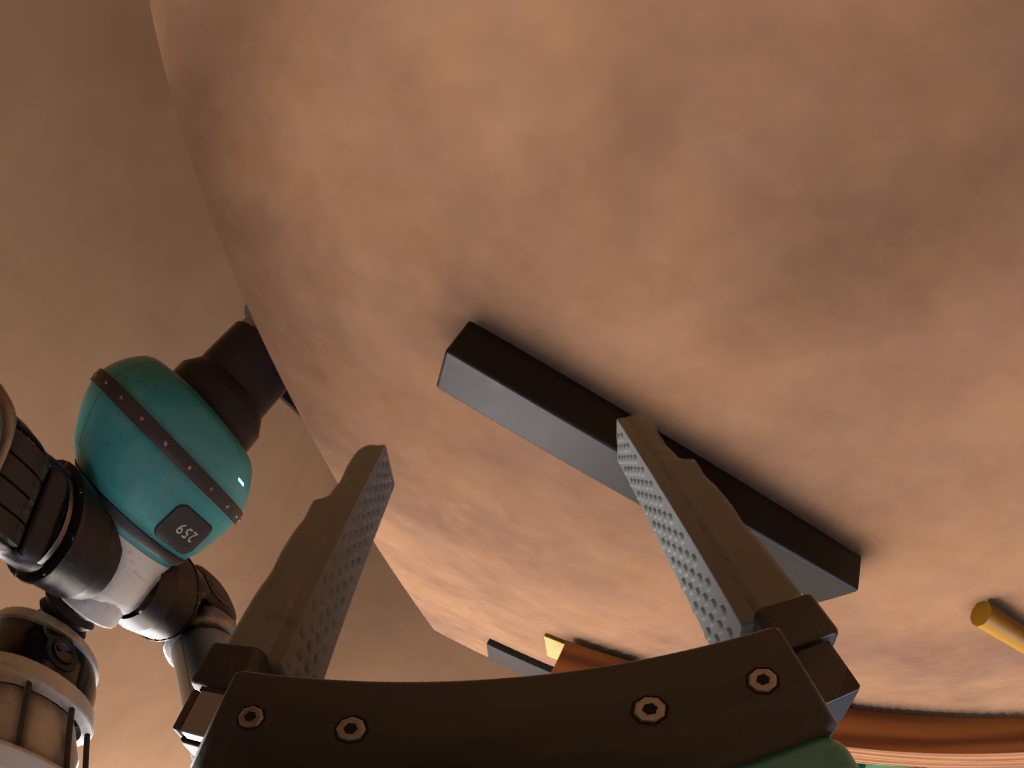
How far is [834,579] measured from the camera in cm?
21.8

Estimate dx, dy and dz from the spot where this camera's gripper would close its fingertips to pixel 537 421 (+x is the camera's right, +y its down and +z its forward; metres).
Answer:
(0.016, -0.006, 0.068)

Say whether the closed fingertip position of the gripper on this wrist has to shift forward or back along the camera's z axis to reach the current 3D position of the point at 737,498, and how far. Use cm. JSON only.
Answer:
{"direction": "forward", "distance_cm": 6.1}

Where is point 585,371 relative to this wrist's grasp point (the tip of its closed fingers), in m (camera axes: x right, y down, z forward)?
(0.039, -0.031, 0.065)

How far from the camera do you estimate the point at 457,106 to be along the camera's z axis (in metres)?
0.157

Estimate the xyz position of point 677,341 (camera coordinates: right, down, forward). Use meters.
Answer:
(0.069, -0.018, 0.192)

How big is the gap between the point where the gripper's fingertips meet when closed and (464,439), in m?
0.175

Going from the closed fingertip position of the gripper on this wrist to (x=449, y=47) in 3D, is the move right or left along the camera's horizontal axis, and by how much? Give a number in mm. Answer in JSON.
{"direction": "left", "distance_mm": 19}

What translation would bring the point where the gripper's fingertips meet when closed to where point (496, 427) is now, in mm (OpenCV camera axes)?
(-7, 4, 140)

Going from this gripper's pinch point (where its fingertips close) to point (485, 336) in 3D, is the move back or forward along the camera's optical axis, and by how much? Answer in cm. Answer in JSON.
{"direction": "forward", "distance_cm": 7.1}

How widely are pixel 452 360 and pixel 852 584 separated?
267 mm

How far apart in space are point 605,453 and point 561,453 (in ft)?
0.087

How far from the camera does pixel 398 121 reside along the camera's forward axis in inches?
6.75

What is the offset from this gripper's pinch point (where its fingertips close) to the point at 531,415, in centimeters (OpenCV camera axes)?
(1.3, -0.9, 6.7)

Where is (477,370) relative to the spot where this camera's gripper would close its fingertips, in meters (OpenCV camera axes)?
(-0.013, -0.031, 0.061)

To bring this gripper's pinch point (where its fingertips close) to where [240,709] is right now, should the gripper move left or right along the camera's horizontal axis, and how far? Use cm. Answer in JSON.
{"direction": "left", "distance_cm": 3.4}

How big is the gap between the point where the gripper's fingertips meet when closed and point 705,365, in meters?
0.096

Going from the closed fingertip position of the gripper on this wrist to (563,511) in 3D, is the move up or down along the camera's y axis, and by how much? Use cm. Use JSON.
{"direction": "down", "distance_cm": 7.2}

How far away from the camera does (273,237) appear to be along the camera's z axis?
267 millimetres

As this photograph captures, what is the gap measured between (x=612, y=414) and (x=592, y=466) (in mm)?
30
